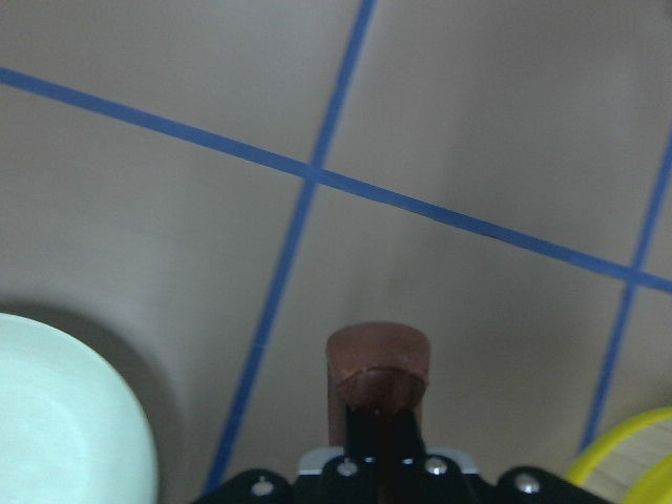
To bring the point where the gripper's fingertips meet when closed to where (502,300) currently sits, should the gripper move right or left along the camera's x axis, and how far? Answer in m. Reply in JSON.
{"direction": "right", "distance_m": 0.101}

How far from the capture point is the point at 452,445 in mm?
329

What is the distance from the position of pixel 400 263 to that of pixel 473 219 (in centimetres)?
6.0

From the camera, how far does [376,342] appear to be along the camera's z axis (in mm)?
151

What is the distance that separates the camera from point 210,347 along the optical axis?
1.014 ft

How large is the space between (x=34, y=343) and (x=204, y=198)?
131 millimetres

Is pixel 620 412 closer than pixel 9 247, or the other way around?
pixel 9 247

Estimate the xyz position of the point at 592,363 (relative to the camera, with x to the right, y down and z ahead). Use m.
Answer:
(0.180, 0.080, 0.346)

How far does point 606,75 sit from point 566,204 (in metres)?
0.102

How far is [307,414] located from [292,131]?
0.610 feet

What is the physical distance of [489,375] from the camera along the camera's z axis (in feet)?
1.100

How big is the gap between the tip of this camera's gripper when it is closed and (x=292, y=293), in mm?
167

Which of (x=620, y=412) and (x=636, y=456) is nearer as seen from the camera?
(x=636, y=456)

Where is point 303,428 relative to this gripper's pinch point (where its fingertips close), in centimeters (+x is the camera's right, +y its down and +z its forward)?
(-3.6, 5.7, 15.5)

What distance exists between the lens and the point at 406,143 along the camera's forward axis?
334mm

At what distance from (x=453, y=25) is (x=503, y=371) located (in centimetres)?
24.5

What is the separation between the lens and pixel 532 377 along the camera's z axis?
33.9 centimetres

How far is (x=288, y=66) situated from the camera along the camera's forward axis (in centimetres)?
32.5

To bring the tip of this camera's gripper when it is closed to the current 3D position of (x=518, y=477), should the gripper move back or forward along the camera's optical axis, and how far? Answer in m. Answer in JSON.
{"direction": "back", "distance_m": 0.053}

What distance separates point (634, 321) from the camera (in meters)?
0.352

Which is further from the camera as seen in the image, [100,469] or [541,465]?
[541,465]

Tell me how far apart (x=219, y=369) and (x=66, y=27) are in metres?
0.237

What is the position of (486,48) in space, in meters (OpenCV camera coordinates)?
(0.104, -0.144, 0.345)

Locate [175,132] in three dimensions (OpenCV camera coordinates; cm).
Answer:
(-10.6, -7.6, 31.2)

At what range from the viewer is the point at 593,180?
35.3 centimetres
